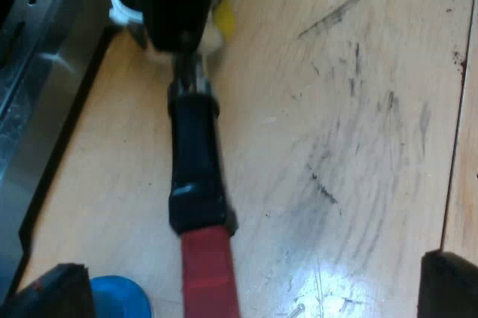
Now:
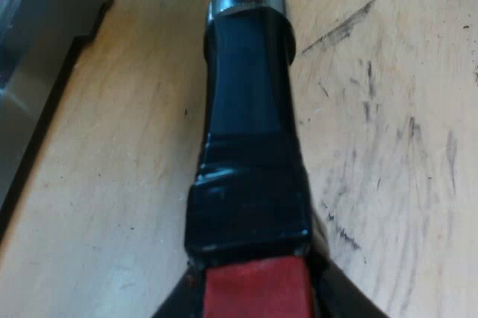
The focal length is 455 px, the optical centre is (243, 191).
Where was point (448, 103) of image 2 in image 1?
[425, 79]
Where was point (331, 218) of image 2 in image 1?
[314, 178]
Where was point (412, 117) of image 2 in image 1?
[391, 92]
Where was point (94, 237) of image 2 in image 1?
[120, 191]
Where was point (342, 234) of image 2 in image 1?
[323, 190]
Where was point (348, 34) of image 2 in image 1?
[340, 20]
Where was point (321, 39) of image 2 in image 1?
[316, 24]
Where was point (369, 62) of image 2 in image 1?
[357, 43]
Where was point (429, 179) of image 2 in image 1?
[402, 145]
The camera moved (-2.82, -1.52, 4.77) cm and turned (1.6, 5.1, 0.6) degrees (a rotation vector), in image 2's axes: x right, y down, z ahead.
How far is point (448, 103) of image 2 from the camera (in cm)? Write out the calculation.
In image 1: (425, 79)
Lens distortion: small
Corrected for the turn = (425, 79) rotated by (-1.6, -5.1, -0.6) degrees = (377, 94)
Parallax in x = 377 - 448 = -71 px
Pixels from centre = 377 - 243 = 134 px
Depth = (focal length * move right - pixels from centre * move ahead) / parallax = (455 * (-2.82) - 134 * 4.77) / (-71) = (-1283.1 - 639.18) / (-71) = -1922.28 / (-71) = 27.1 cm
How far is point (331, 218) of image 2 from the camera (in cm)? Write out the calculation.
In image 1: (314, 178)
Lens distortion: small
Corrected for the turn = (314, 178) rotated by (-1.6, -5.1, -0.6) degrees = (273, 190)
Parallax in x = 273 - 331 = -58 px
Pixels from centre = 273 - 243 = 30 px
Depth = (focal length * move right - pixels from centre * move ahead) / parallax = (455 * (-2.82) - 30 * 4.77) / (-58) = (-1283.1 - 143.1) / (-58) = -1426.2 / (-58) = 24.6 cm
